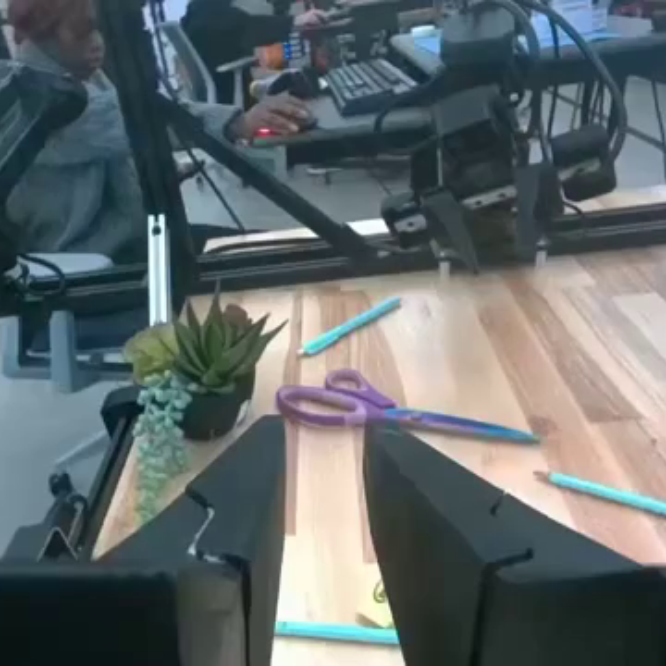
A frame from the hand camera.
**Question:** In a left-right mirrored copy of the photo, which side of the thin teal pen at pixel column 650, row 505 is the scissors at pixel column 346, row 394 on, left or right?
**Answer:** right

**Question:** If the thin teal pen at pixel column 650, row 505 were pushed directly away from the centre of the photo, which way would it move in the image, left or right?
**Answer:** right

